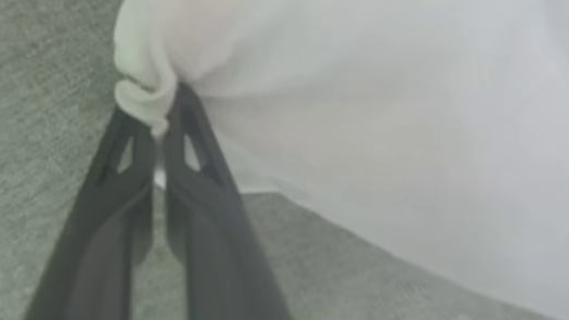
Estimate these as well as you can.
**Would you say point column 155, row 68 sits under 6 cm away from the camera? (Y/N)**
N

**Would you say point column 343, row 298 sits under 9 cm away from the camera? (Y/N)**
N

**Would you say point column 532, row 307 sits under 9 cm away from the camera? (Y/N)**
N

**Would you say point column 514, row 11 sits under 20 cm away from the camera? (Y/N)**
Y

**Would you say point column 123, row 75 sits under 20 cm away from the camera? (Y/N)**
Y

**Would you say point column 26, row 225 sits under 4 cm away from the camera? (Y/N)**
N

